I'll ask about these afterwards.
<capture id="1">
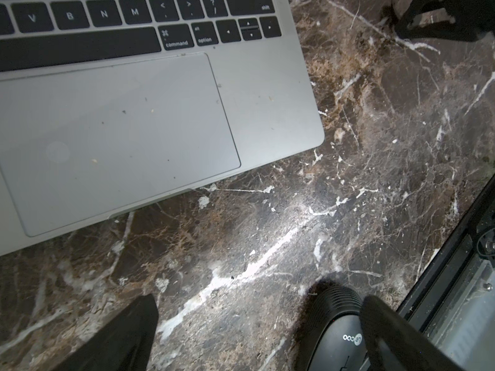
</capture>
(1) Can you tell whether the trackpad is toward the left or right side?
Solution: left
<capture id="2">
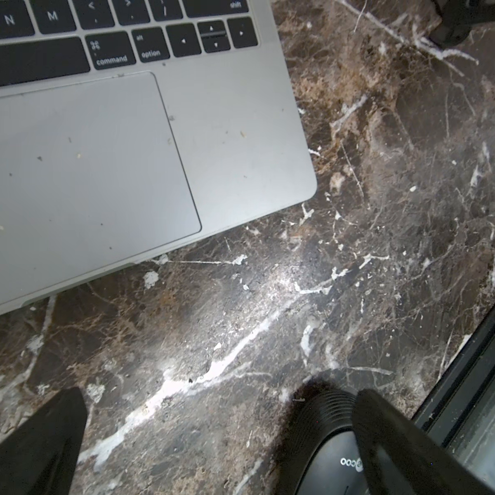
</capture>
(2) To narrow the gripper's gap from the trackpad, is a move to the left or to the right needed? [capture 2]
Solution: left
